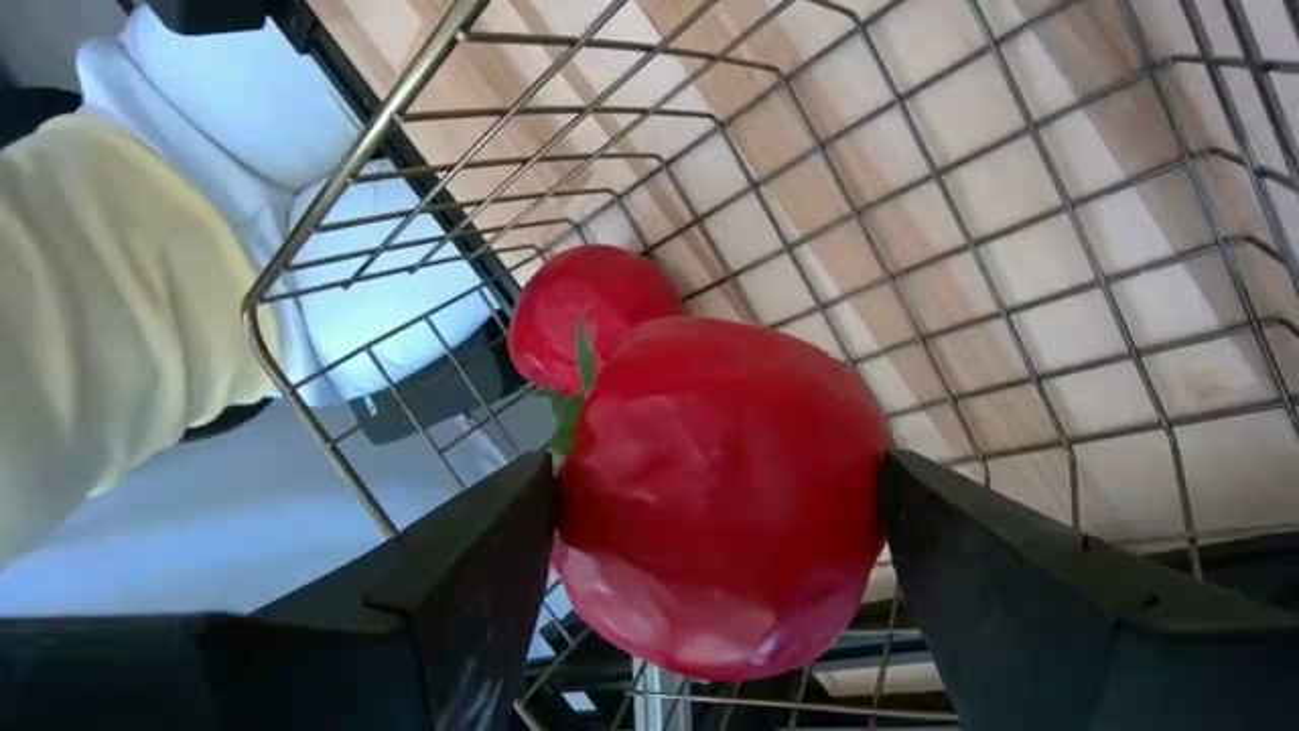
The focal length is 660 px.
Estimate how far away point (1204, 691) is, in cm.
5.0
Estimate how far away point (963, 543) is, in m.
0.081
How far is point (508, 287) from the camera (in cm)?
33.3
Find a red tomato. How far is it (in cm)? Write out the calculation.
Location: (723, 506)
Opposite edges: (661, 667), (784, 335)
Span in the image = sqrt((784 - 661)^2 + (667 - 335)^2) = 354 px
Actual span: about 5.7 cm
Distance from the camera = focal length * actual span / span in the image = 660 * 5.7 / 354 = 10.6 cm
